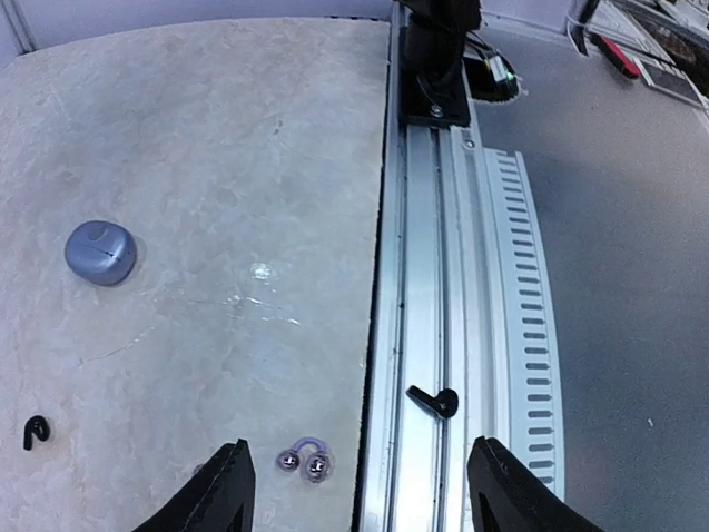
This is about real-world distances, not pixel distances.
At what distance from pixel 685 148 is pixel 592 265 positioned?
0.994 feet

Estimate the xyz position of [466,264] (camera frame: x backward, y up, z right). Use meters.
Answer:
(-0.275, 0.001, 0.081)

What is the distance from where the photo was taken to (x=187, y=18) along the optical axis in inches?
20.50

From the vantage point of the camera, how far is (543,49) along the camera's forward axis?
45.5 cm

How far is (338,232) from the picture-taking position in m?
0.288

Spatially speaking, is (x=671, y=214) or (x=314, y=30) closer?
(x=671, y=214)

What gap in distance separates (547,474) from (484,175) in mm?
240

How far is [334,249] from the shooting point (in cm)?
28.0

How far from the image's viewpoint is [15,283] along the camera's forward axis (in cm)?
25.4

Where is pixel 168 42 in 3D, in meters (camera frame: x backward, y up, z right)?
(-0.440, 0.307, -0.256)

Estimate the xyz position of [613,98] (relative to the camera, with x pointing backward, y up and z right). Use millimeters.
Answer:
(-408, 221, 341)

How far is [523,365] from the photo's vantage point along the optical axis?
238mm

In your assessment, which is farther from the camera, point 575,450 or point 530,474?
point 575,450

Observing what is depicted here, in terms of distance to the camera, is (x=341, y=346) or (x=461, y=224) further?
(x=461, y=224)

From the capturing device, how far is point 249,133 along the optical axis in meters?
0.341

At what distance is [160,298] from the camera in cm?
25.6

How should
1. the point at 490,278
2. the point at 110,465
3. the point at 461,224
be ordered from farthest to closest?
the point at 461,224 > the point at 490,278 > the point at 110,465

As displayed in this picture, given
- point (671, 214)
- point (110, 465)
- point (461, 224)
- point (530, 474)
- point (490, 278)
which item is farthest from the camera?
point (671, 214)

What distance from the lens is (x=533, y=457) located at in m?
0.207

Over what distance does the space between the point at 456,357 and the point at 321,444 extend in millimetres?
100

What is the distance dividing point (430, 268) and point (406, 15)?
419 millimetres

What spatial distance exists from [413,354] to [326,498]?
0.103 m

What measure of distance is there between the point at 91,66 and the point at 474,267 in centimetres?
56.4
